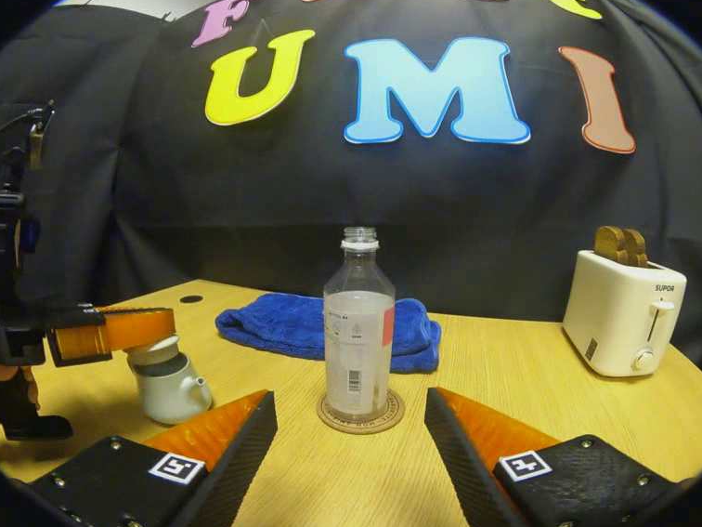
> Camera distance of pixel (568, 254)?
46.4 centimetres
> Looking at this photo, would you say pixel (299, 128) is nearer to the camera than pixel (474, 223)? (yes/no)
No
> Depth reading at pixel (579, 208)?
44.5 centimetres
> Could you estimate how far pixel (279, 384) is from the camera?
32.6 centimetres
> what is distance between pixel (579, 208) and pixel (568, 254)
10.5 centimetres
> How far is pixel (416, 124) from me, looking through this camera?
53.5 centimetres
